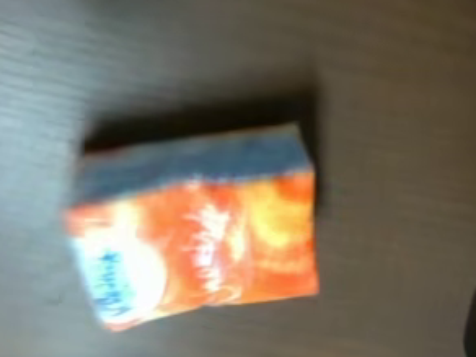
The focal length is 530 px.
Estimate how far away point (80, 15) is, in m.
0.155
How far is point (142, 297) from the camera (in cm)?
16.4
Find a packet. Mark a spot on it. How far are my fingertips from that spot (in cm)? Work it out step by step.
Where the fingertips would meet: at (183, 345), depth ~ 9.5 cm
Packet: at (191, 209), depth ~ 15.4 cm
Forward = object depth - fingertip depth = 15.4 - 9.5 = 5.9 cm
Right of the fingertips ~ 0.2 cm
Down from the fingertips ~ -1.8 cm
Distance = sqrt(forward**2 + right**2 + down**2) = sqrt(5.9**2 + 0.2**2 + (-1.8)**2) = 6.2 cm
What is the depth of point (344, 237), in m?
0.202
